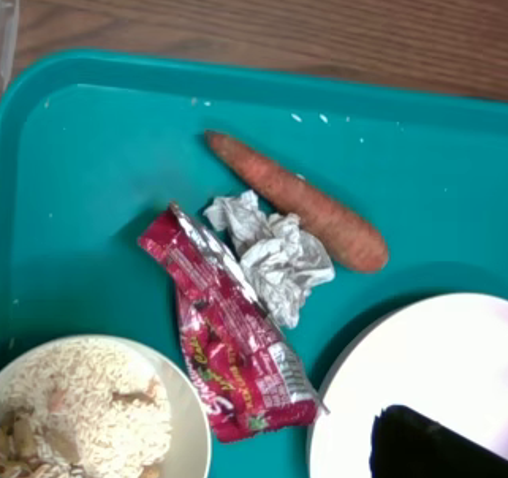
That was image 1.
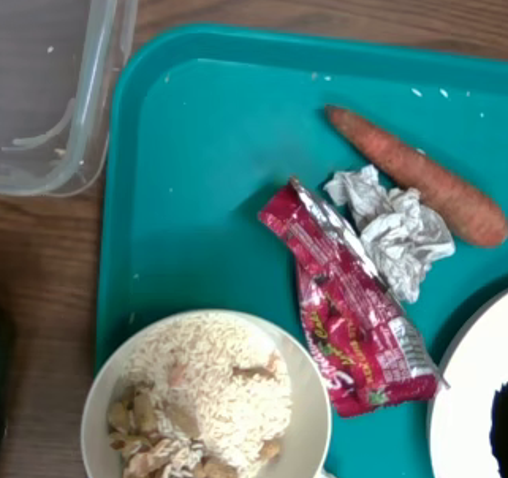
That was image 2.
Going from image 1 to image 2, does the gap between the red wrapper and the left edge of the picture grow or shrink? grow
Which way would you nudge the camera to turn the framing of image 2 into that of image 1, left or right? right
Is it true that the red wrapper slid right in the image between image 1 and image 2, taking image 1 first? yes
